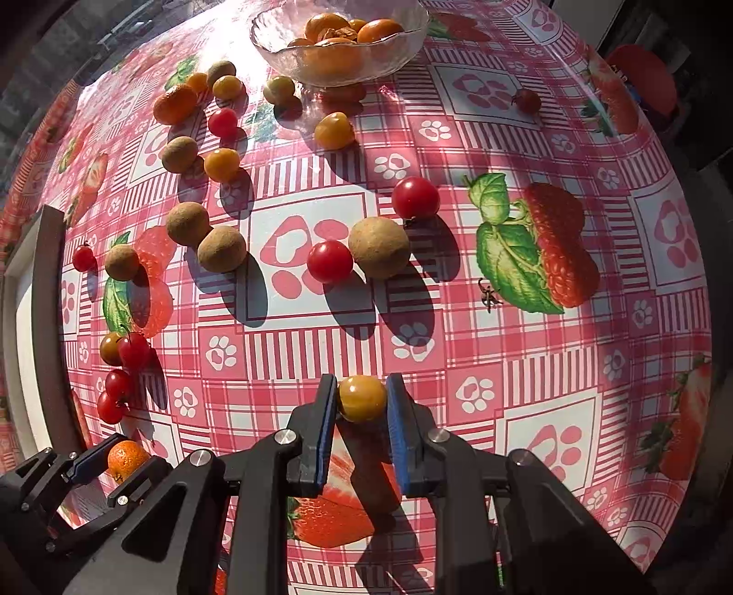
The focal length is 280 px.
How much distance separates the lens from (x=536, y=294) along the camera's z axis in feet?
0.411

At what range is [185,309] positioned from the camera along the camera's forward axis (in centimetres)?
14.0

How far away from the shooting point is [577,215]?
0.127 meters

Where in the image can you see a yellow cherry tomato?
[363, 398]

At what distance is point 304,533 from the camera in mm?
122

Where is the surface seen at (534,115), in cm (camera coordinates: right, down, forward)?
(12.6, -14.3, 13.6)

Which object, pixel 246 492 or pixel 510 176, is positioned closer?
pixel 246 492

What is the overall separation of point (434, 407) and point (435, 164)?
128 mm

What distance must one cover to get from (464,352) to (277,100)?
7.53 inches

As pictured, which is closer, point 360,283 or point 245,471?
point 245,471

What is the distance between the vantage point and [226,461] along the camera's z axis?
2.72 inches

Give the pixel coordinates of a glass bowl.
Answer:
[403, 51]

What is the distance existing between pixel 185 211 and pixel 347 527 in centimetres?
19.0

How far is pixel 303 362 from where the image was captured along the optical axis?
0.434ft

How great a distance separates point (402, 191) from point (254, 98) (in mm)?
148

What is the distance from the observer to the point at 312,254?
121 mm

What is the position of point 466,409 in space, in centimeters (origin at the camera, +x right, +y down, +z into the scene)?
(5.1, 4.7, 12.3)

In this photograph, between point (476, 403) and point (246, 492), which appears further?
point (476, 403)

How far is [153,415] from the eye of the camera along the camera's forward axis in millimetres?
136

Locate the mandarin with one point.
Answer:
(126, 458)
